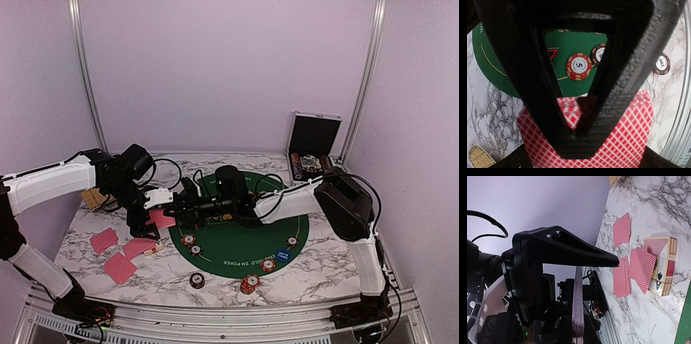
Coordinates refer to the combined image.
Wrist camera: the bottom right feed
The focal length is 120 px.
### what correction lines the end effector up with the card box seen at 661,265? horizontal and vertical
12.8 cm right; 1.3 cm up

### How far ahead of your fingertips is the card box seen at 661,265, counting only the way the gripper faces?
~6.9 cm

